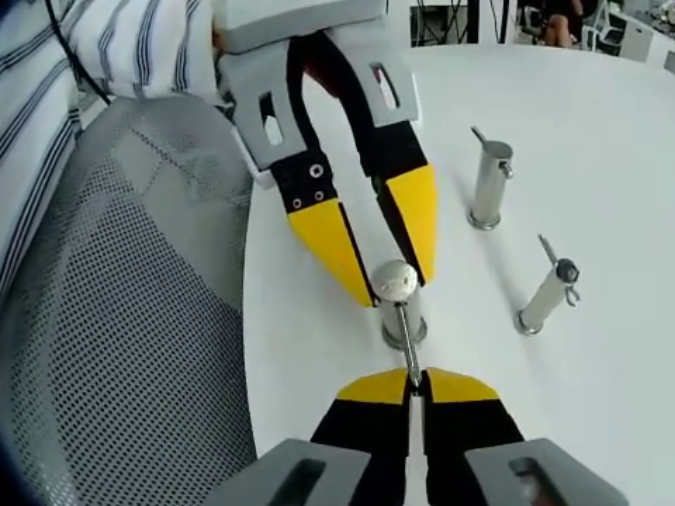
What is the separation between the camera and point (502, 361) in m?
0.141

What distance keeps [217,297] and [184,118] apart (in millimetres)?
178

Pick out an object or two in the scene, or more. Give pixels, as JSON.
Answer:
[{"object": "cotter pin", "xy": [411, 347]}]

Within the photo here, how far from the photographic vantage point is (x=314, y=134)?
121mm

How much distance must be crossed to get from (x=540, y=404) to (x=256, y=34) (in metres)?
0.230

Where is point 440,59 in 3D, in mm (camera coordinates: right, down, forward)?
(153, -317, 390)

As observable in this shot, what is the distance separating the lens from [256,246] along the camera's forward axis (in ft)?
0.769

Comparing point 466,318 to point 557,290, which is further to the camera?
point 466,318

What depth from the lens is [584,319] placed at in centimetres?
13.6

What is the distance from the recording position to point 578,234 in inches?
6.70

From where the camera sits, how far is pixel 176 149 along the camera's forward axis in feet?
0.786

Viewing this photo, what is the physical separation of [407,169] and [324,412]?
0.135m

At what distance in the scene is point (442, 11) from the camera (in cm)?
167.5

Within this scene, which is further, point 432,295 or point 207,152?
point 207,152

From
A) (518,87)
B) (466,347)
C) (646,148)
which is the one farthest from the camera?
(518,87)

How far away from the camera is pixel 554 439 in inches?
4.17

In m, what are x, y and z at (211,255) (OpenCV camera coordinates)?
(-0.110, 0.003, 0.242)

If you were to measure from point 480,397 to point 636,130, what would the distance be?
1.403ft
